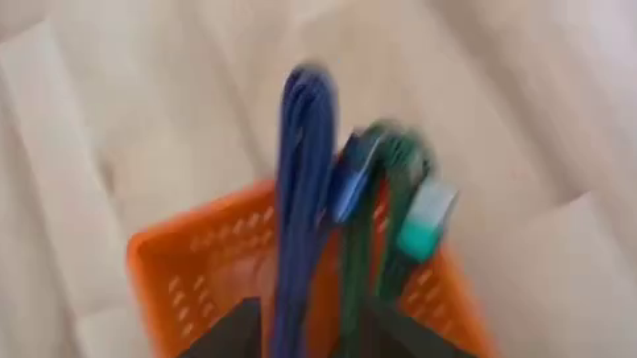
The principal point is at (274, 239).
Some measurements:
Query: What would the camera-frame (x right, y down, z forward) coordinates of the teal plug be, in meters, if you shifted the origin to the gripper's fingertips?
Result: (0.040, -0.025, 0.029)
